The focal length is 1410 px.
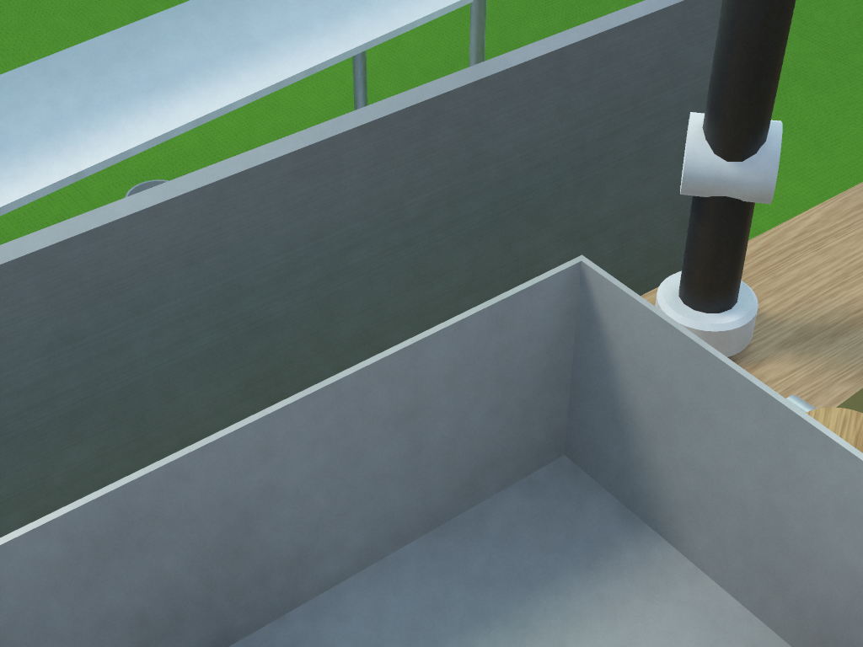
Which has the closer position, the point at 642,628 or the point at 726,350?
the point at 642,628

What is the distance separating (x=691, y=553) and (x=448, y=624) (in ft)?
0.533

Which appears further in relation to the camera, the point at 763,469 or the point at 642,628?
the point at 642,628

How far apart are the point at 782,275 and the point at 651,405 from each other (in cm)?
32.3

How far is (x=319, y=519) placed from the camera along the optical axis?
83.7cm

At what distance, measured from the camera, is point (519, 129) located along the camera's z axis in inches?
45.60

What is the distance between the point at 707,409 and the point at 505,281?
1.472 ft

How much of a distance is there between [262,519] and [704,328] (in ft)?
1.286

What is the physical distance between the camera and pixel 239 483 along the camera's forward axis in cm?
77.5

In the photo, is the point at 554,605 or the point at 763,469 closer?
the point at 763,469

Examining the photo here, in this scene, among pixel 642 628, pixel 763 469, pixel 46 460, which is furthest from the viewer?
pixel 46 460

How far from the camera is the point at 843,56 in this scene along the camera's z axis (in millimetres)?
2880

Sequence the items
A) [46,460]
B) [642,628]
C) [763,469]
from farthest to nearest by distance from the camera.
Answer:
1. [46,460]
2. [642,628]
3. [763,469]

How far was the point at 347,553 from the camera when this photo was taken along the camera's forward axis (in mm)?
873

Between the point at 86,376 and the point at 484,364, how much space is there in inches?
12.42

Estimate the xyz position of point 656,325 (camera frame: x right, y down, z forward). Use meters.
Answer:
(0.132, 0.001, 0.831)

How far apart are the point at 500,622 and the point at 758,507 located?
171 mm

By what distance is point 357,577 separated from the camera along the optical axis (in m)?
0.888

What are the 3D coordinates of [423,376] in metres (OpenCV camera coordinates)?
(-0.005, 0.031, 0.828)

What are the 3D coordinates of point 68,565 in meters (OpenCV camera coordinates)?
(-0.186, 0.124, 0.724)

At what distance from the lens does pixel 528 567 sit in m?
0.895

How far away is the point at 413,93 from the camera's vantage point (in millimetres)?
1081

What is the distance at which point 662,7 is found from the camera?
3.916ft
